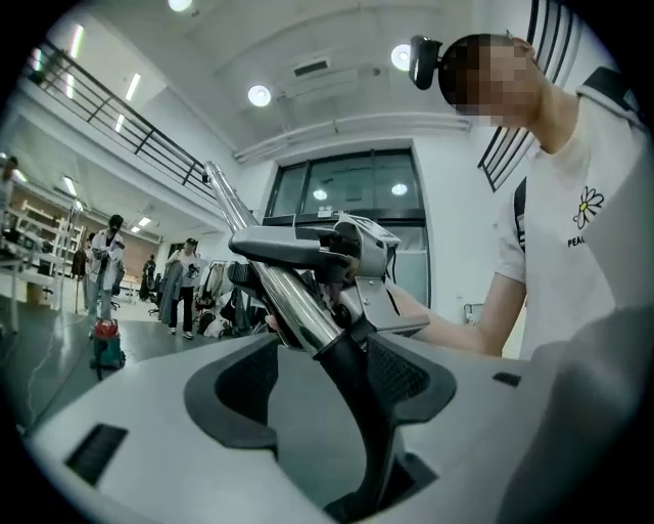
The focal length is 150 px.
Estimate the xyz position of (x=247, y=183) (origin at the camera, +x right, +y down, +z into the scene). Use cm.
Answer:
(-227.1, -222.8, 402.2)

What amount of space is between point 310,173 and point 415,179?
259.6 cm

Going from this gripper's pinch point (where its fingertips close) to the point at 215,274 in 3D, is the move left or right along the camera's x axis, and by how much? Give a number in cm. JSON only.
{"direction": "left", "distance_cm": 237.8}

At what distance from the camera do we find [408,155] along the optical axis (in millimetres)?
3040

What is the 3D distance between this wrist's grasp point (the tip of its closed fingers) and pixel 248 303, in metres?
3.844

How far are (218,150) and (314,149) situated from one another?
2830 millimetres

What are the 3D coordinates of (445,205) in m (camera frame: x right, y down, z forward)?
(2.079, -0.944, 2.224)

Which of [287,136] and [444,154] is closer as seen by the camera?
[444,154]

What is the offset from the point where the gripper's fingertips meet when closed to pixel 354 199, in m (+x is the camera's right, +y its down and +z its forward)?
(0.622, -1.378, 3.127)

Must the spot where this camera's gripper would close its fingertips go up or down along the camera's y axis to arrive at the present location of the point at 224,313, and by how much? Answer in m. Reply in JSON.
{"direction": "down", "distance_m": 1.005}

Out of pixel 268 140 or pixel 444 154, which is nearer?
pixel 444 154

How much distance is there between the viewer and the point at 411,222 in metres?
2.688

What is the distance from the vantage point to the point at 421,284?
8.094 ft

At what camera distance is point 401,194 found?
291.3 cm

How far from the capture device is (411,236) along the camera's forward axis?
2.659 meters

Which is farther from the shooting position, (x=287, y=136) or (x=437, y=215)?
(x=287, y=136)

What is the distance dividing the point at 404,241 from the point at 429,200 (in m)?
0.870

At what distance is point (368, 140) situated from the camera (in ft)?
9.862

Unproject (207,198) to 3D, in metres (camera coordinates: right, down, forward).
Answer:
(-3.064, -1.610, 3.338)

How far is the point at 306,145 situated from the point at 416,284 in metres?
4.174

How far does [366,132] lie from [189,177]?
4425mm

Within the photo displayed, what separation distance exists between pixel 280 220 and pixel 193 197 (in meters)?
2.143

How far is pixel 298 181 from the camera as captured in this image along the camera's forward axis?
3.915m

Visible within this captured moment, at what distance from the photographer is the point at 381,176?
3144 mm

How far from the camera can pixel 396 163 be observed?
3088mm
